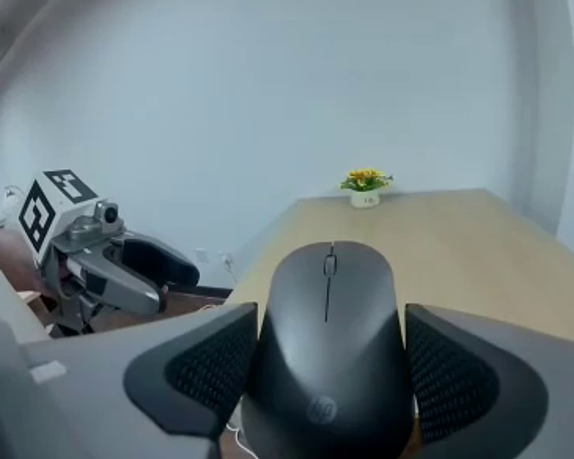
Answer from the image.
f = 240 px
depth check: the dark grey computer mouse near (327, 360) vs point (213, 285), which is farther
Answer in a sentence. -> For the dark grey computer mouse near (327, 360) versus point (213, 285), the deeper object is point (213, 285).
In this picture, how far from the camera is point (192, 35)? In mm, please. Answer in a sentence. -> Seen from the camera, point (192, 35) lies at a depth of 1016 mm.
What's the camera's distance to point (309, 143)? In mm, please. Answer in a sentence. -> The camera sees point (309, 143) at a depth of 1101 mm.
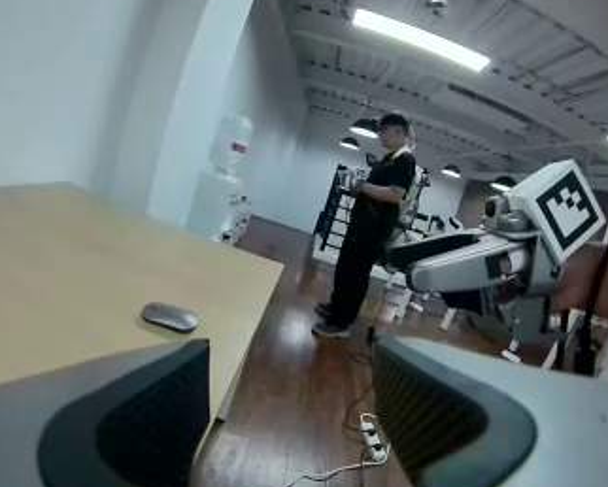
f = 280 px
depth check: the mouse near (168, 318) vs point (210, 2), which is farther
Answer in a sentence. -> For the mouse near (168, 318) versus point (210, 2), the deeper object is point (210, 2).
In this picture, how far from the camera is point (280, 133)? In mm, please. Answer in a sentence. -> Seen from the camera, point (280, 133) lies at a depth of 4051 mm.
What's the camera's distance to point (252, 316)? In mm, please. Answer in a sentence. -> The camera sees point (252, 316) at a depth of 631 mm.
